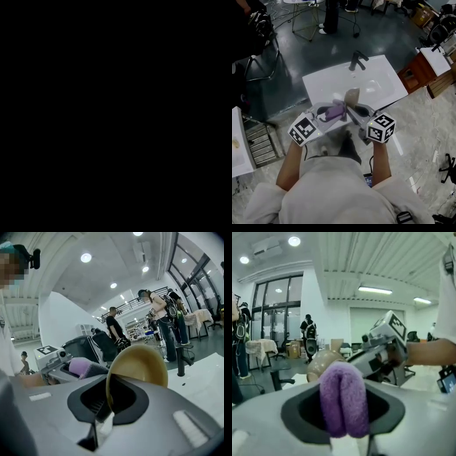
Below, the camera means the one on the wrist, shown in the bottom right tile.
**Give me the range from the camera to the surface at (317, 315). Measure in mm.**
About 3902 mm.

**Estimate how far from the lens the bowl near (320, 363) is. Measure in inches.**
About 6.2 in.

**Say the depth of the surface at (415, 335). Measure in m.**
About 1.772 m.

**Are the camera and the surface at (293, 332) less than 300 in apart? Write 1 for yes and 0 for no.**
1

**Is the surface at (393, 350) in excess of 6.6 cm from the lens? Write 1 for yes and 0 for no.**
1

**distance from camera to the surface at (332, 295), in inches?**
About 136.6 in.

